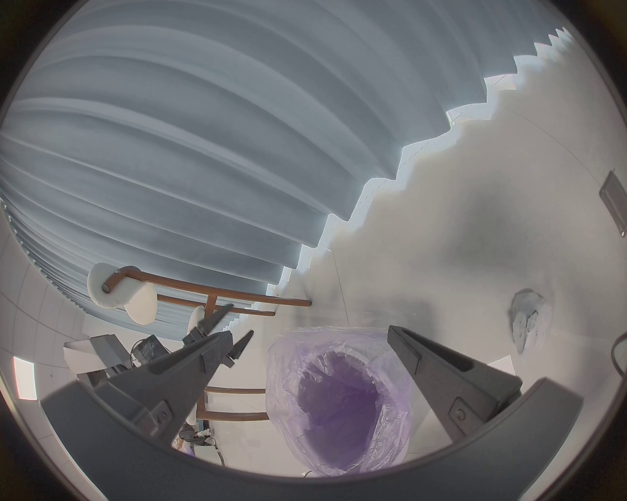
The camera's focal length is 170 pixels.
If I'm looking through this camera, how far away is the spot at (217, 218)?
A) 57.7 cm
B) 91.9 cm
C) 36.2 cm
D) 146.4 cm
A

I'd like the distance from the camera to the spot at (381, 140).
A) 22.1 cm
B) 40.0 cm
B

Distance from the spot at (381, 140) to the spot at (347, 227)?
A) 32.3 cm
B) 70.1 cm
A

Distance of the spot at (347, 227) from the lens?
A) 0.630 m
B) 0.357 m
A

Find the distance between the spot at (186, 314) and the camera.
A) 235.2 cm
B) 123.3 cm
B

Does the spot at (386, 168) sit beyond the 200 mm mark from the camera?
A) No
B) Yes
B

